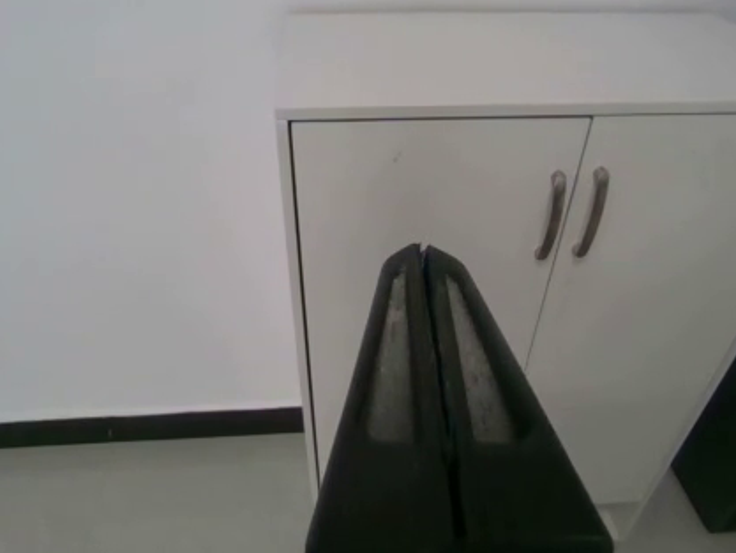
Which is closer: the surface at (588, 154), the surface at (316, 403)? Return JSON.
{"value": "surface at (588, 154)"}
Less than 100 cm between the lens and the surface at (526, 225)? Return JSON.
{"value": true}
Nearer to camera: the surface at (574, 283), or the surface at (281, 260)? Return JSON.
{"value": "surface at (574, 283)"}
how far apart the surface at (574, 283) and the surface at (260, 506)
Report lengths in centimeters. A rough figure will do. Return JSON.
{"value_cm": 66}
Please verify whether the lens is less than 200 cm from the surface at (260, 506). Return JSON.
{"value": true}
